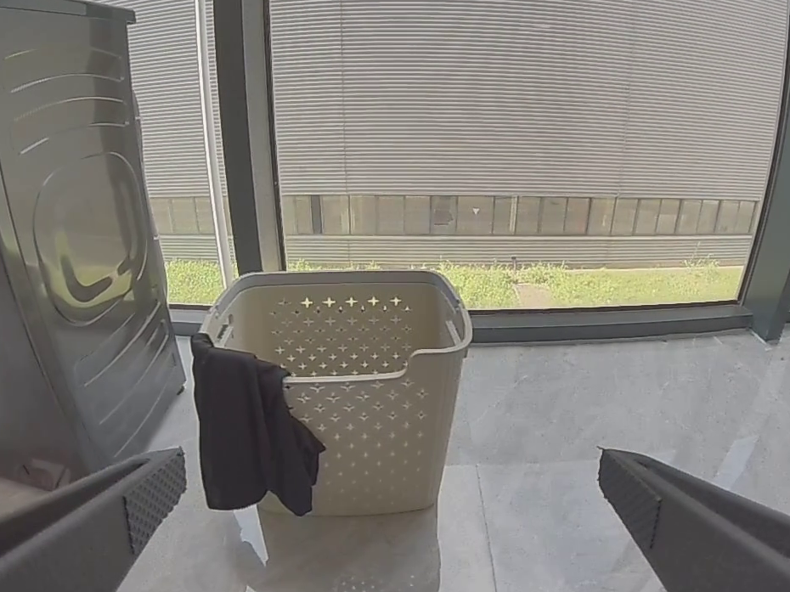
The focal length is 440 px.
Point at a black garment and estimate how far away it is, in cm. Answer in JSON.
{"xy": [257, 448], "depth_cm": 55.7}
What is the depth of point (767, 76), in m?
0.928
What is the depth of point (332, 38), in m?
0.955
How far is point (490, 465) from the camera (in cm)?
77.6
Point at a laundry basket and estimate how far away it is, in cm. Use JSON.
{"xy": [371, 343], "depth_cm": 81.7}
